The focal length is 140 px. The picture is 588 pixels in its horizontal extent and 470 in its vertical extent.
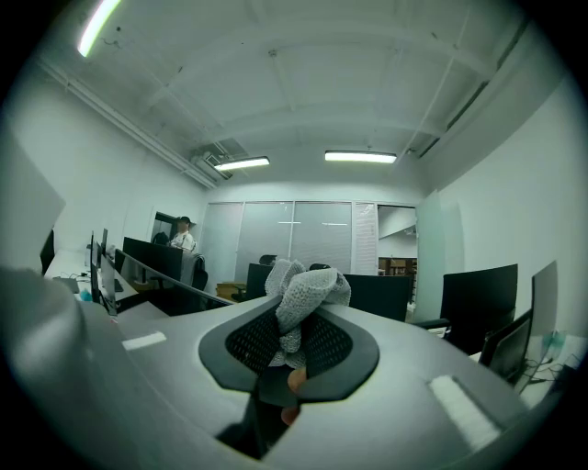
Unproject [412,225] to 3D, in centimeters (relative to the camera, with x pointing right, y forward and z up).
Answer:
(240.0, 230.5, 6.7)

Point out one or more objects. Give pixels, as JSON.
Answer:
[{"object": "cloth", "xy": [303, 293]}]

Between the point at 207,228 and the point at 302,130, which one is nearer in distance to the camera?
the point at 302,130

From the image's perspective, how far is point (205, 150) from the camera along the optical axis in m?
2.82

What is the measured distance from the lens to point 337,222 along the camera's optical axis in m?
2.58

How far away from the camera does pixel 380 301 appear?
0.40m

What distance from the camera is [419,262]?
81.49 inches

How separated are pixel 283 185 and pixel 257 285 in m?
2.71

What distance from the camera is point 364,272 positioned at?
7.527 feet

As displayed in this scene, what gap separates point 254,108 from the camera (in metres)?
1.94

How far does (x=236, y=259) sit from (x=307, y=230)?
5.338 ft

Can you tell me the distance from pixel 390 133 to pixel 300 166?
6.649 feet

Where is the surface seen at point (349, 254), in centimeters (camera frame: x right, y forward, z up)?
(101.0, 241.2, -47.7)

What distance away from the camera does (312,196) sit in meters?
2.78

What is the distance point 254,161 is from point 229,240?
1.78 meters

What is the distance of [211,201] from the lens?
329.3 centimetres

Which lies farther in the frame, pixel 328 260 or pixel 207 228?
pixel 207 228
